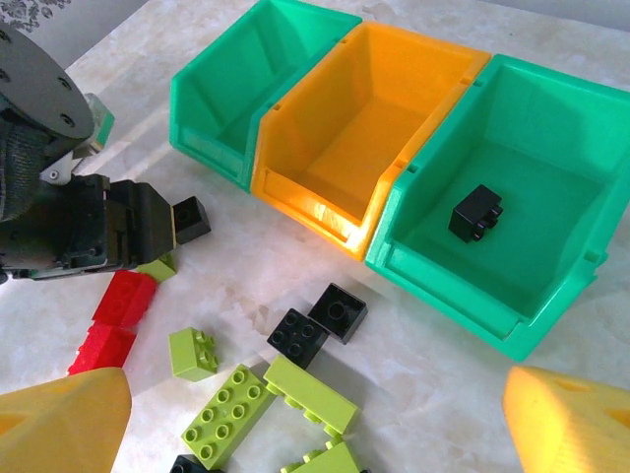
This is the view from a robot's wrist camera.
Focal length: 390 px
Which side of the lime green lego at (305,393), right or left, should a spoon go if it must sit between the lime green lego at (305,393) and the red lego at (130,293) in the picture?
Answer:
Left.
Which edge of the red lego at (130,293), left or right as the camera sees it, should a person grab to hold it at the end nearest the gripper?
Answer:
Right.
